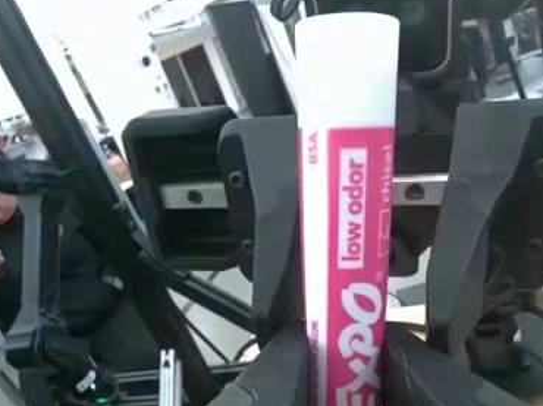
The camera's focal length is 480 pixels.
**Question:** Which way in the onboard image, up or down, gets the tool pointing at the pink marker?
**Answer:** Nudge it up.

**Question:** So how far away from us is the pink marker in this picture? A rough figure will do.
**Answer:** About 3 inches from the camera.

